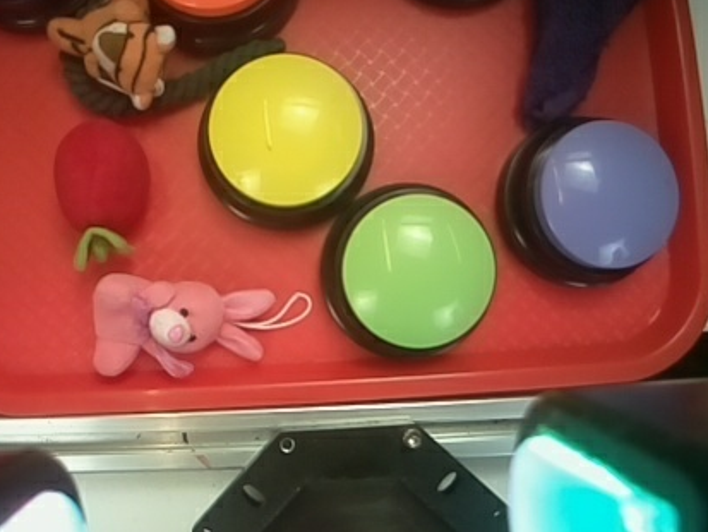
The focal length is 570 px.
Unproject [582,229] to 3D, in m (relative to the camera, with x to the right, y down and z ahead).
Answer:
(0.111, -0.018, 0.281)

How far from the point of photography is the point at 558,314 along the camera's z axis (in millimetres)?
309

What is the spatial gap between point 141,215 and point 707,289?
0.981 feet

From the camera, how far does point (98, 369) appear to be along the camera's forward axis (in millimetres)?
255

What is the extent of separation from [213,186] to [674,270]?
0.25 m

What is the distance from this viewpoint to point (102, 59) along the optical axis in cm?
24.6

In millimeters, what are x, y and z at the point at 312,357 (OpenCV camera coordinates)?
(-20, 46, 286)

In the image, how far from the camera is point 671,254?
12.60 inches

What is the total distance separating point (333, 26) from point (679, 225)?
0.22 metres

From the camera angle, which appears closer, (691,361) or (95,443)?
(95,443)

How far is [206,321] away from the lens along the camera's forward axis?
0.26 metres

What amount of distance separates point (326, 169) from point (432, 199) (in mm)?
52

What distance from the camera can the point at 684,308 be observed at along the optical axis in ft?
1.03

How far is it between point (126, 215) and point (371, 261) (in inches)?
4.49

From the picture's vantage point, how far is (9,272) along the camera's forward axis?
0.881 ft

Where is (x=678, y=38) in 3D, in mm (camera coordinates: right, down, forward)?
(183, -128, 323)

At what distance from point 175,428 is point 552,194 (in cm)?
21.7

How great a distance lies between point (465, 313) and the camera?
0.875ft

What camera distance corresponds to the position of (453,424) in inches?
11.58

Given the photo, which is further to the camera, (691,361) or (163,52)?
(691,361)
